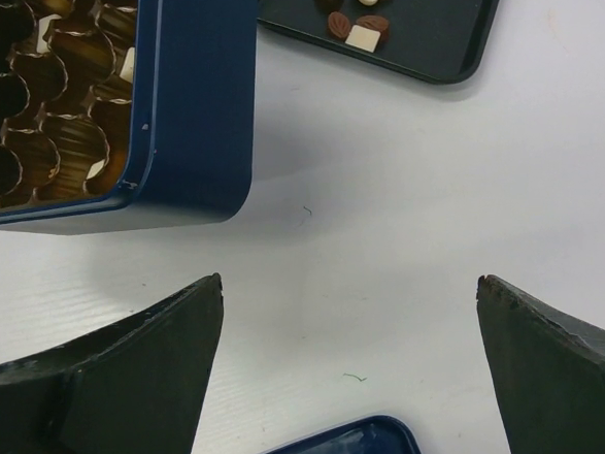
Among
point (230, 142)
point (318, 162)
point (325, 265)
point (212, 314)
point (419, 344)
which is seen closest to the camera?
point (212, 314)

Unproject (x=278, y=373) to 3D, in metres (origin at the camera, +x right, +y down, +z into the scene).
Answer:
(-0.016, 0.105, 0.321)

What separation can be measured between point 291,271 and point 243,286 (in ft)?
0.123

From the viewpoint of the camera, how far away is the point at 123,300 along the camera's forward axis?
34.5 cm

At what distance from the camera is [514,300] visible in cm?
11.0

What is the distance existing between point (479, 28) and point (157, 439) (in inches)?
17.88

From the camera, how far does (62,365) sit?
0.262 ft

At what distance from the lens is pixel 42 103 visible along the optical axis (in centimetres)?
28.1

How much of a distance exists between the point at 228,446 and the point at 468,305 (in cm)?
20.1

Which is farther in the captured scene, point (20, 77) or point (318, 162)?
point (318, 162)

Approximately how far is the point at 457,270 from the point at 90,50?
0.293 m

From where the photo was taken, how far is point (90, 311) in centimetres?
34.2

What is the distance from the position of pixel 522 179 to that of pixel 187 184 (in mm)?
310

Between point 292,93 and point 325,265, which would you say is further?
point 292,93

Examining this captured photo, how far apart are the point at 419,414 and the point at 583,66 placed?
378 millimetres

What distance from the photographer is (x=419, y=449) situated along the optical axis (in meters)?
0.299

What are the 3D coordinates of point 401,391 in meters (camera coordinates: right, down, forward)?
(0.072, 0.119, 0.314)

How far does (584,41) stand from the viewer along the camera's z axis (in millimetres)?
436

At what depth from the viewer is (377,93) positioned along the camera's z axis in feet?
1.353

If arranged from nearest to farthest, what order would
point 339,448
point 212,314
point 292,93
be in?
point 212,314 → point 339,448 → point 292,93

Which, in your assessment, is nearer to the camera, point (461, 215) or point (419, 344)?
point (419, 344)

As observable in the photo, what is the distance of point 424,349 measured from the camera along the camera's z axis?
0.324 meters

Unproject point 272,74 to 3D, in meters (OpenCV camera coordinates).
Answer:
(-0.026, -0.141, 0.421)
